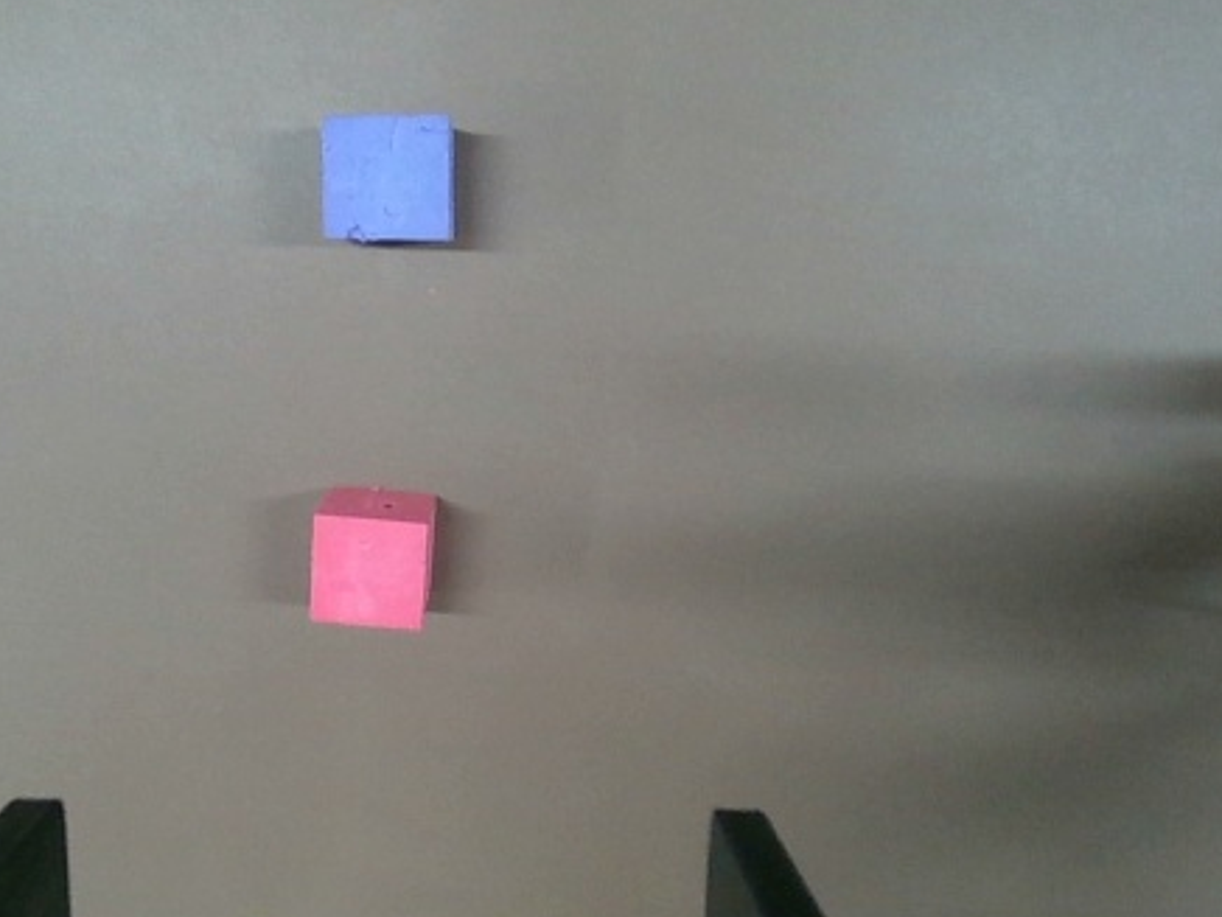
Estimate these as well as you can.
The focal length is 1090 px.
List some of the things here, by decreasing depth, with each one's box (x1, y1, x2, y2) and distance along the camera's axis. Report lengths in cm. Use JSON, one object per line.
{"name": "pink cube", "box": [311, 488, 437, 631], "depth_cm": 56.7}
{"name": "blue cube", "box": [322, 115, 454, 244], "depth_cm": 52.6}

